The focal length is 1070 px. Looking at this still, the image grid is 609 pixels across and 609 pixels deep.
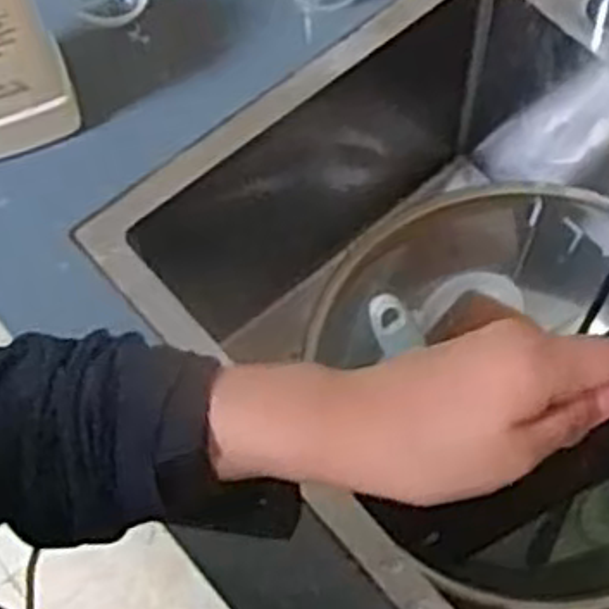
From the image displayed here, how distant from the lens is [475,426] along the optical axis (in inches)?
14.78

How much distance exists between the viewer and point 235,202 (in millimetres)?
1051

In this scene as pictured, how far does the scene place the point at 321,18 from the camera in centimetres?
80.0

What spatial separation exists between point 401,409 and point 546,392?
5.1cm

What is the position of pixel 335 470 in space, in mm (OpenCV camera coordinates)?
(11, 59, 384)

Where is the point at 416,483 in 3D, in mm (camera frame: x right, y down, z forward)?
(40, 64, 384)

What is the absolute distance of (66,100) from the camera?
728 mm

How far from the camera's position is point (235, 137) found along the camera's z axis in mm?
752

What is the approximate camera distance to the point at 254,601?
634 mm

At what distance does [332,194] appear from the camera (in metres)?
1.051

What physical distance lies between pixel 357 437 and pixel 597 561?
488 millimetres

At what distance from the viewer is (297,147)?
1.023 m

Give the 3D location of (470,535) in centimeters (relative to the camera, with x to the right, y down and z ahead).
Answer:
(11.6, 16.3, 75.3)

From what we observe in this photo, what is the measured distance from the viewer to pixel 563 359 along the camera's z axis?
382 mm
